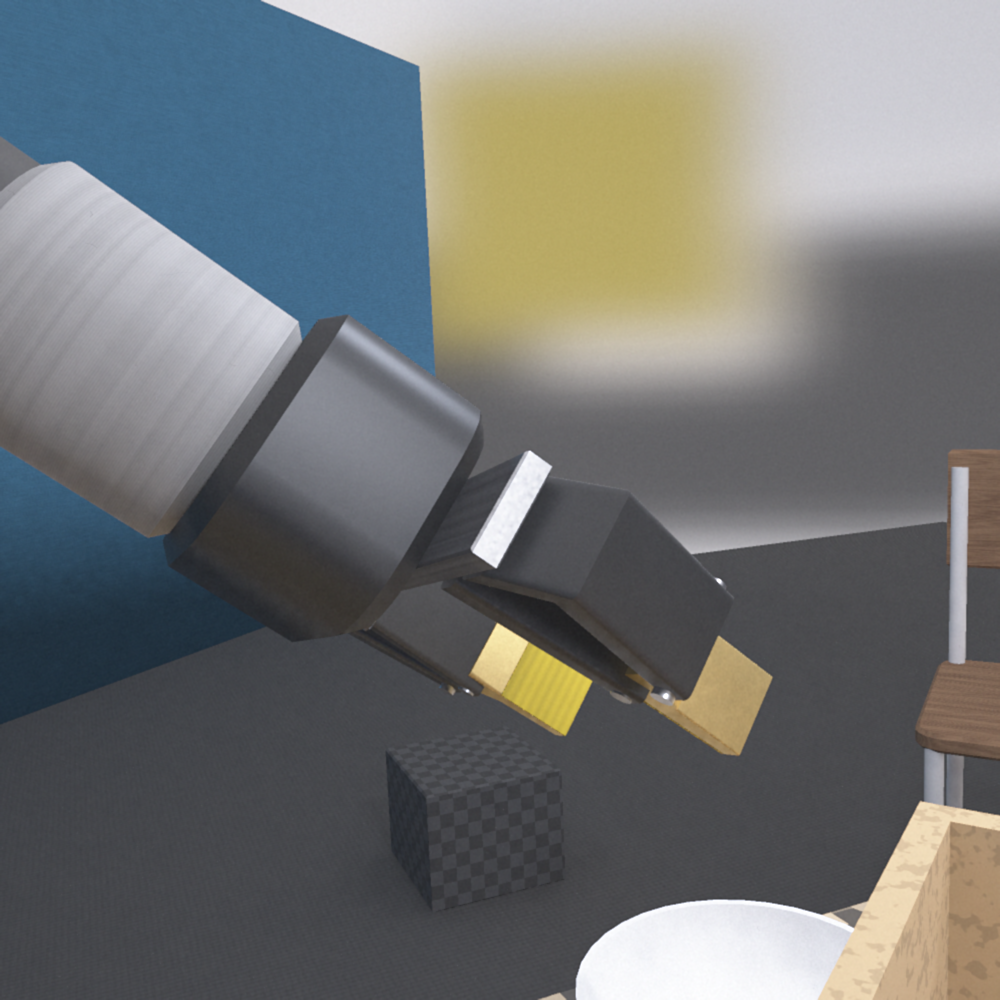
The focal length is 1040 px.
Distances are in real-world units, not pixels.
The estimated distance from pixel (x=269, y=618) to pixel (x=270, y=783) is 257.2 centimetres.
Of pixel (x=616, y=951) and pixel (x=269, y=618), nearest the camera position is pixel (x=269, y=618).
Of pixel (x=718, y=921) and pixel (x=270, y=783), the camera is farther from pixel (x=270, y=783).
The distance from the camera to pixel (x=613, y=940) comes out to 42.3 centimetres.
